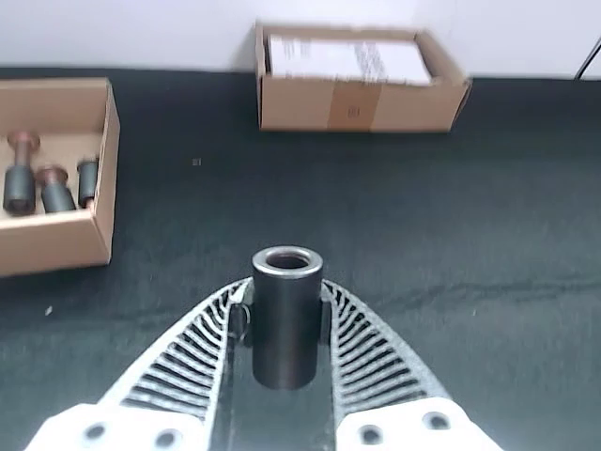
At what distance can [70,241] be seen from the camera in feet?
0.806

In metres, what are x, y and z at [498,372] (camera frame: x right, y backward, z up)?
(0.114, -0.243, -0.087)

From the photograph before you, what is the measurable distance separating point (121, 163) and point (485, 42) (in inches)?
15.99

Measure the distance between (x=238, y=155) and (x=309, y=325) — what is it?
0.261 meters

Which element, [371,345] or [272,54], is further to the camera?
[272,54]

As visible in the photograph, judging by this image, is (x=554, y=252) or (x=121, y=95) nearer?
(x=554, y=252)

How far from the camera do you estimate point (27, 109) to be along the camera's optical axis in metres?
0.328

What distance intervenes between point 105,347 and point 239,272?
3.43 inches

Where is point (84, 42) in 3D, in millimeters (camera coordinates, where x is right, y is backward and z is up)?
(-209, -422, 174)

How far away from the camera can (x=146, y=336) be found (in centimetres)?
24.2

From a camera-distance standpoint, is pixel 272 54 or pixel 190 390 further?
pixel 272 54

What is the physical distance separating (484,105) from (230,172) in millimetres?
291

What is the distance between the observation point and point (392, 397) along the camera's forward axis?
0.086 m

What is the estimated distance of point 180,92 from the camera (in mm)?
428

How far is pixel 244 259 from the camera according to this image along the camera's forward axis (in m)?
0.285

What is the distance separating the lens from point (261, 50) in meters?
0.391

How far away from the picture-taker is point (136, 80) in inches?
17.19

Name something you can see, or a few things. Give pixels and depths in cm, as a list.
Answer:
- dark sleeve (285, 324): 12.0 cm
